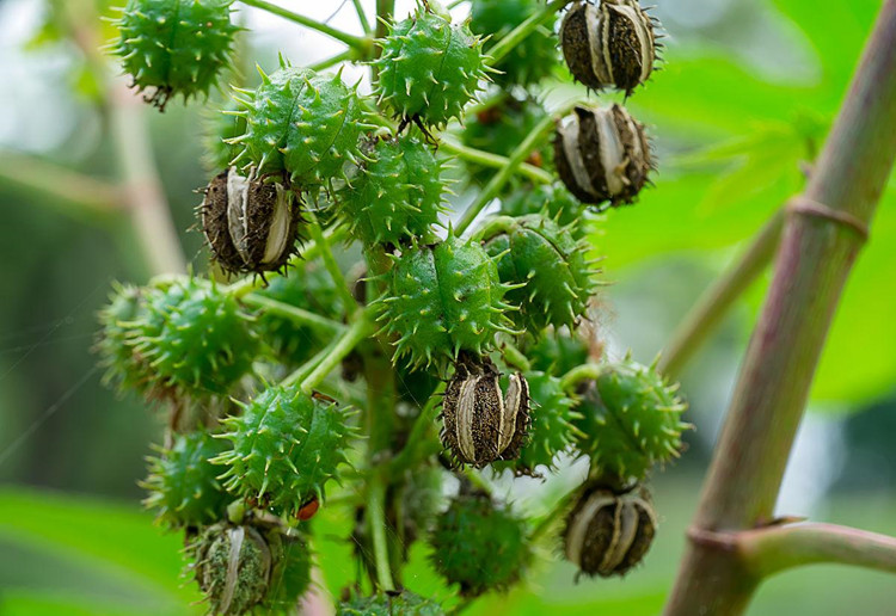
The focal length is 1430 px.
Estimate the distance from the camera to the spiky green seed pod at [301, 125].
A) 8.4 inches B) 12.2 inches
A)
Next: the dried brown seed pod at [484, 413] or the branch node at [828, 215], which is closer to the camera?
A) the dried brown seed pod B) the branch node
A)
Please tell me the depth of the spot at pixel [290, 125] as seen from the camera.
A) 17.8 inches B) 8.5 inches
B)
So is the spot at pixel [460, 296] further from the camera than 4 inches, would you say?
A) Yes B) No
A)
I need to know: is the spot at pixel [787, 414] over 7.3 inches from the camera?
A) No B) Yes
B)
